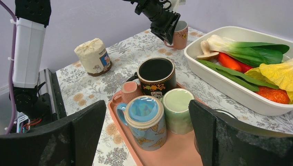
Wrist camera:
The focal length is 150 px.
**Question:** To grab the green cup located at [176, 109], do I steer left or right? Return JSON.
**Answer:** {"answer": "right"}

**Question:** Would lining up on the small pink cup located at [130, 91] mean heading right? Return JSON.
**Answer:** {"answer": false}

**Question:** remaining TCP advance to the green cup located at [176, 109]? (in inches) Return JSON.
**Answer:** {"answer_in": 3.5}

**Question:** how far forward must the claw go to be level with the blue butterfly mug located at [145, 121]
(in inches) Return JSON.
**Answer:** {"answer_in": 2.0}

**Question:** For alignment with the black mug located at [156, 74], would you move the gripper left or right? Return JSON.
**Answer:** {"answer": "right"}

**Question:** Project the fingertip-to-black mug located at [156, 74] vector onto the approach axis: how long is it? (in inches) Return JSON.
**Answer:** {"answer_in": 7.4}

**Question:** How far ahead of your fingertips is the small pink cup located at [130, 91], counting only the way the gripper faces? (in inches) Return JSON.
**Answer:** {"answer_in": 6.0}

